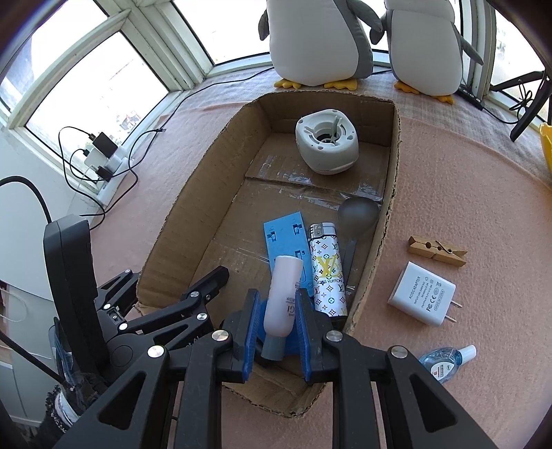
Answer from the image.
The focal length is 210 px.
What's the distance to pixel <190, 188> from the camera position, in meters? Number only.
0.187

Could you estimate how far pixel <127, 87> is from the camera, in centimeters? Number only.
36.5

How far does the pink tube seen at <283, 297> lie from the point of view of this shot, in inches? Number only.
5.3

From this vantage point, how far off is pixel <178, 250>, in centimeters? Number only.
19.1

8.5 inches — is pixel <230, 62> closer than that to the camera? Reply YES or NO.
NO

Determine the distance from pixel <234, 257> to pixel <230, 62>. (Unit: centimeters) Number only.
57.2

